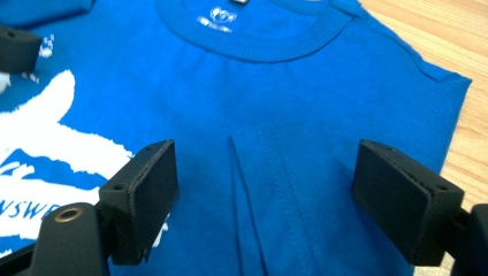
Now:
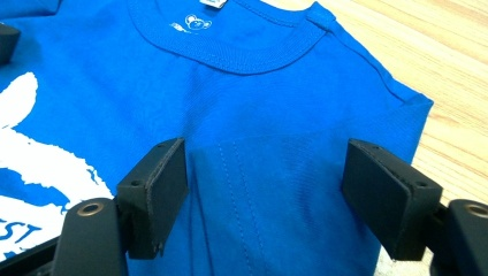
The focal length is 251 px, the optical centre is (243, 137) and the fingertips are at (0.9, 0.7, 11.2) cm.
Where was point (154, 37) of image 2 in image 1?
[182, 31]
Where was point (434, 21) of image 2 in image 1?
[450, 20]
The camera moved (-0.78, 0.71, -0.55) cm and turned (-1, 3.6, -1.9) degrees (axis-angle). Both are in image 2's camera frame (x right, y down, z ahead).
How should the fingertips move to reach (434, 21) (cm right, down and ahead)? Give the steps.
Match in image 1: (450, 20)
Lens distortion: small
Corrected for the turn = (450, 20) rotated by (1, -3.6, 1.9) degrees = (430, 27)
Disparity in y = 27 - 21 = 6 px, too small to triangulate
Estimated depth ≈ 16.3 cm
Right of the camera ≈ 12.5 cm
Down from the camera ≈ -7.7 cm
From the fingertips = (right, down, depth) - fingertips = (12.5, -7.7, 16.3) - (0.9, 0.7, 11.2) = (11.6, -8.4, 5.1) cm
If I closed now, would that point be between the fingertips? no
